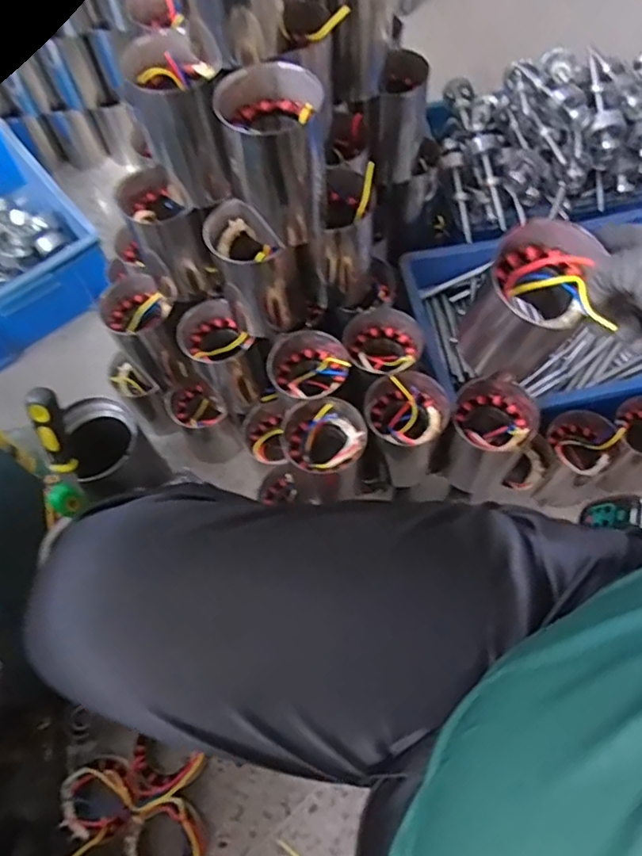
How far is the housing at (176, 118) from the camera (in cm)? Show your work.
Edges: (177, 32), (193, 205)
Physical span ≈ 17.4 cm
Span in the image = √((193 − 177)² + (205 − 32)²) = 174 px
Focal length ≈ 590 px
Distance = focal length × physical span ÷ span in the image = 590 × 17.4 ÷ 174 = 59.0 cm
